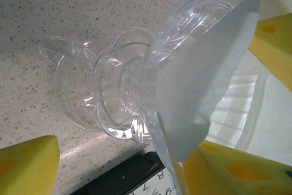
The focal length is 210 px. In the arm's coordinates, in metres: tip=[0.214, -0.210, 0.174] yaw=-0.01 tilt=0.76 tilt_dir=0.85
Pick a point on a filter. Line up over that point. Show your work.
Filter: at (204, 86)
Where the gripper would land: (41, 110)
Error right in the image ~ 0.019 m
Error up in the image ~ 0.027 m
Image right, in the arm's axes = (cos(yaw), sin(yaw)) = (cos(-0.01), sin(-0.01)) = (1.000, -0.010)
Image up, in the arm's axes = (-sin(yaw), cos(yaw)) = (0.010, 1.000)
Move = error right * image right + error up * image up = 0.019 * (1.000, -0.010) + 0.027 * (0.010, 1.000) = (0.019, 0.027) m
Goal = tip + move = (0.214, -0.210) + (0.019, 0.027) = (0.233, -0.183) m
Length of the move = sqrt(0.019**2 + 0.027**2) = 0.033 m
Lined up to begin with (within 0.02 m)? 0.033 >= 0.02, so no
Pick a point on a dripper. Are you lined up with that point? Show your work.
Dripper: at (117, 92)
Where the gripper would land: (41, 110)
Error right in the image ~ 0.095 m
Error up in the image ~ 0.019 m
Image right, in the arm's axes = (cos(yaw), sin(yaw)) = (cos(-0.01), sin(-0.01)) = (1.000, -0.010)
Image up, in the arm's axes = (-sin(yaw), cos(yaw)) = (0.010, 1.000)
Move = error right * image right + error up * image up = 0.095 * (1.000, -0.010) + 0.019 * (0.010, 1.000) = (0.095, 0.018) m
Goal = tip + move = (0.214, -0.210) + (0.095, 0.018) = (0.309, -0.192) m
Length of the move = sqrt(0.095**2 + 0.018**2) = 0.097 m
Lined up (within 0.02 m)? 0.097 >= 0.02, so no
